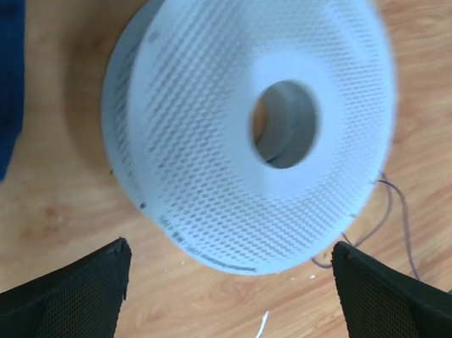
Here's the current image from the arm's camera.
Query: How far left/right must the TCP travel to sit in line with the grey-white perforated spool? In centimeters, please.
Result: 1.3 centimeters to the right
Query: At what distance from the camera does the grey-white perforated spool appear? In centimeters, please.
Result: 22.7 centimeters
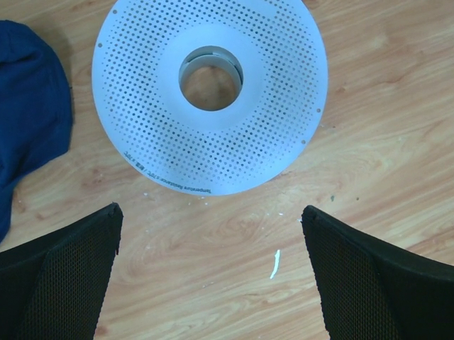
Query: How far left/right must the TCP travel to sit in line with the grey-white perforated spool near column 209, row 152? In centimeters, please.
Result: 0.3 centimeters to the left
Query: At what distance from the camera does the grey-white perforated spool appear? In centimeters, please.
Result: 26.1 centimeters
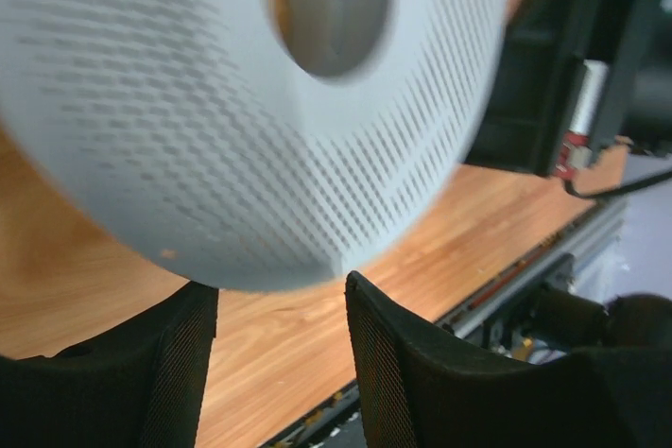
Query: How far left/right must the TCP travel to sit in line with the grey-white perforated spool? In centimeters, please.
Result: 0.7 centimeters to the left
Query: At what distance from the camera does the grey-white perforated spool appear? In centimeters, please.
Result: 11.2 centimeters
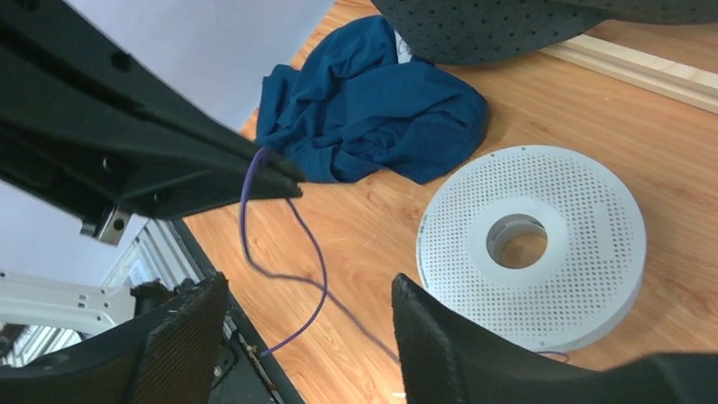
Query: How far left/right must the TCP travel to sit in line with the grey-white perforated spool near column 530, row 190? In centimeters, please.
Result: 20.4 centimeters to the right
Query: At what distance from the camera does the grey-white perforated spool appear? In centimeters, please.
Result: 40.7 centimeters
